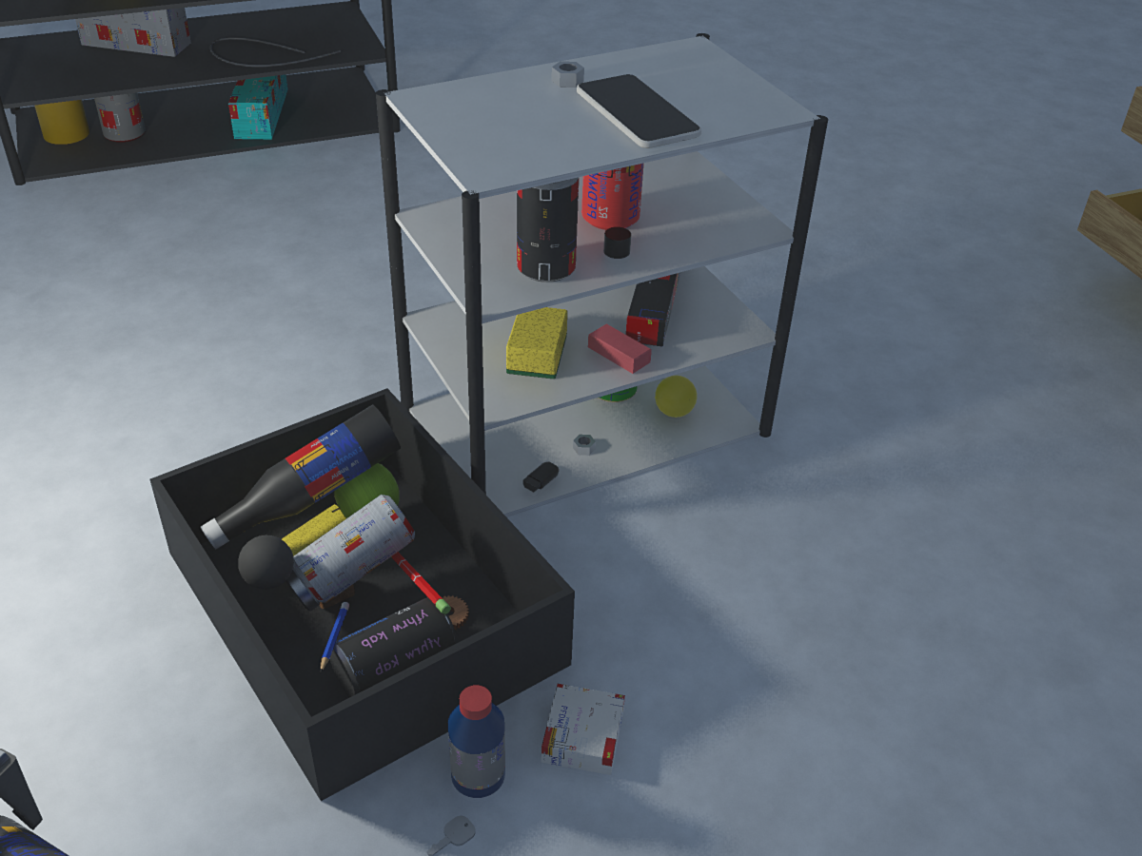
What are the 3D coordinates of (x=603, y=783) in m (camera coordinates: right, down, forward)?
(0.033, 0.355, 1.192)

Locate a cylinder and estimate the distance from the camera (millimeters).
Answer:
(617,243), 1349 millimeters

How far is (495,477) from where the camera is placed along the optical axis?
4.979ft

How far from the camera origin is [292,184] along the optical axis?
2088 mm

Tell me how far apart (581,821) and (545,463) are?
1.623ft

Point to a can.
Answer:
[547, 230]

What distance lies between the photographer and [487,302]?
128.8 centimetres

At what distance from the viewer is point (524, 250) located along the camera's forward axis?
4.272 feet

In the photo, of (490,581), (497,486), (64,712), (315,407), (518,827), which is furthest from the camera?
(315,407)

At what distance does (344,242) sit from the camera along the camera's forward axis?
1.95m

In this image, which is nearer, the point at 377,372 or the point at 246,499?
the point at 246,499

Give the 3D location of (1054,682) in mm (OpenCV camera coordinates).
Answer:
(529, 278, 1304)

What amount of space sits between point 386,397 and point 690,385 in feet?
1.34

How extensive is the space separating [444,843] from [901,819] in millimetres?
446

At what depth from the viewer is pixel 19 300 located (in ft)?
5.89

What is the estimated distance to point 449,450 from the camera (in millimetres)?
1555

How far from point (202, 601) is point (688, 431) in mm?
656

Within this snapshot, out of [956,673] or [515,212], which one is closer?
[956,673]

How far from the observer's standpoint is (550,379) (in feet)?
4.70
